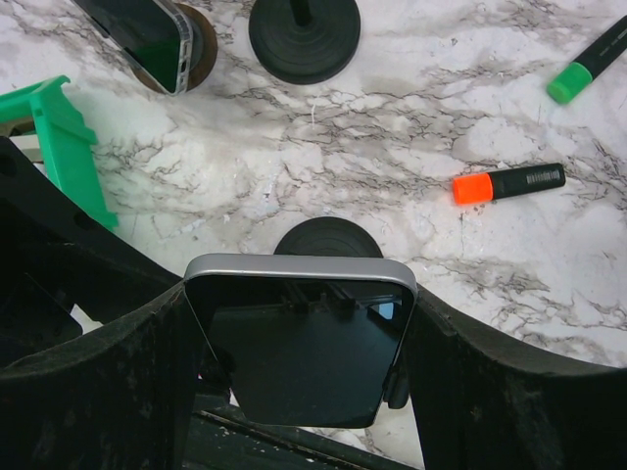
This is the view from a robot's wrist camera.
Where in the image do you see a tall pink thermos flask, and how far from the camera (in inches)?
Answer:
Not found.
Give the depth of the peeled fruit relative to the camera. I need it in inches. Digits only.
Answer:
Not visible.
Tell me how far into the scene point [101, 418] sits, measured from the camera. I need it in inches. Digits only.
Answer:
2.9
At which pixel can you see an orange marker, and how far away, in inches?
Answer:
[508, 182], 14.2 inches
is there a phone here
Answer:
Yes.
